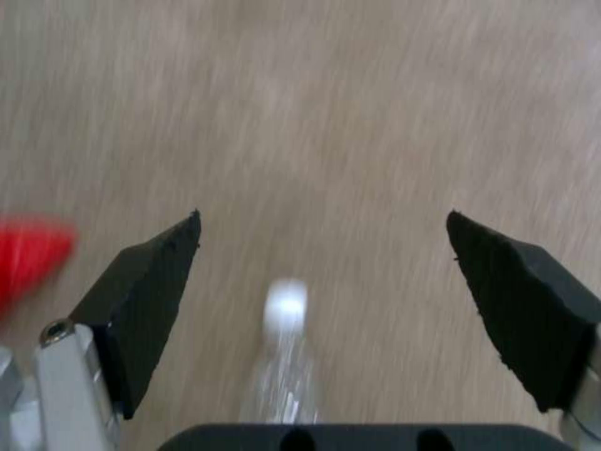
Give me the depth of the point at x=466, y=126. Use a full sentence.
Measured from the camera, the point at x=466, y=126 is 33.8cm away.
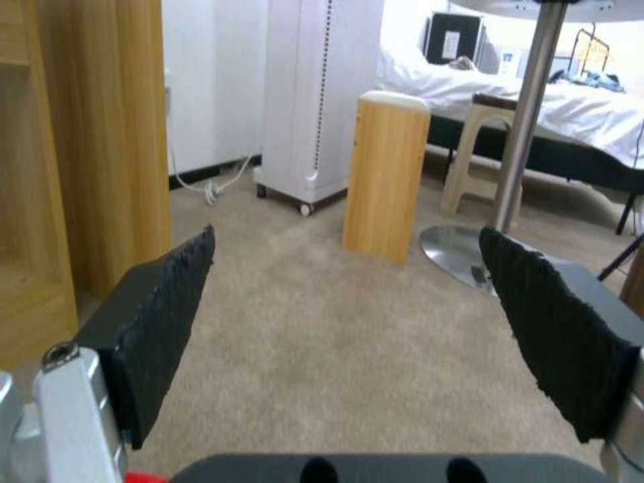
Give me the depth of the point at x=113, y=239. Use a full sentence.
Measured from the camera, the point at x=113, y=239 is 69.5cm away.
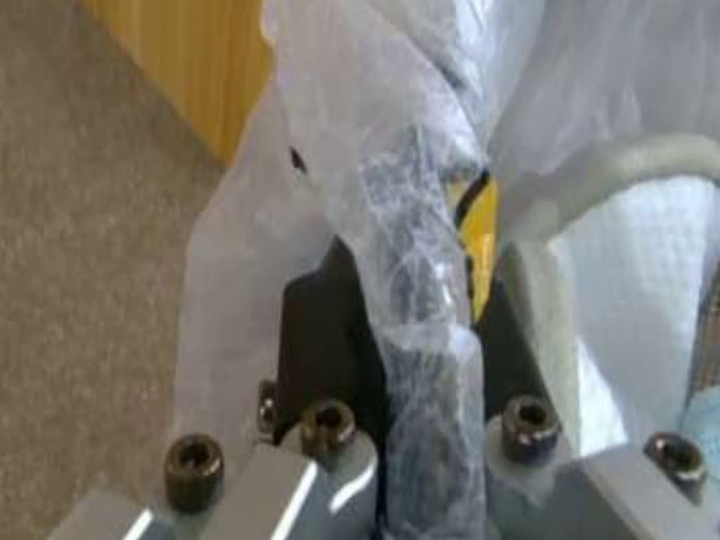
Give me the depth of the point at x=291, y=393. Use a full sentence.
Measured from the camera, the point at x=291, y=393 is 10.8cm away.
